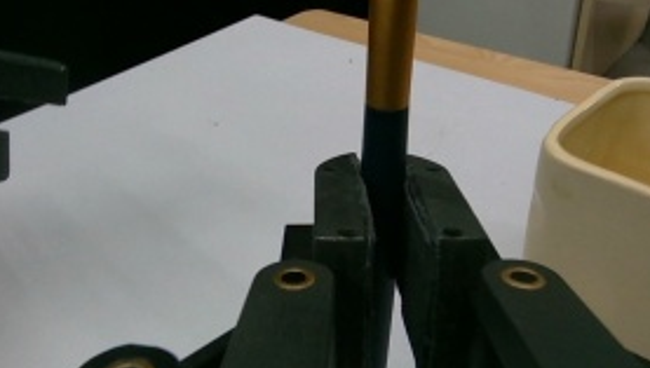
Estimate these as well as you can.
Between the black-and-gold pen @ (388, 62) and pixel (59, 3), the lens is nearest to the black-and-gold pen @ (388, 62).
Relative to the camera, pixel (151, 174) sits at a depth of 39.6 cm.
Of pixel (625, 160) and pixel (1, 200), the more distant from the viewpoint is pixel (1, 200).
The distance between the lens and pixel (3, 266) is 33.0 cm.
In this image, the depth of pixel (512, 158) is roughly 36.0 cm.
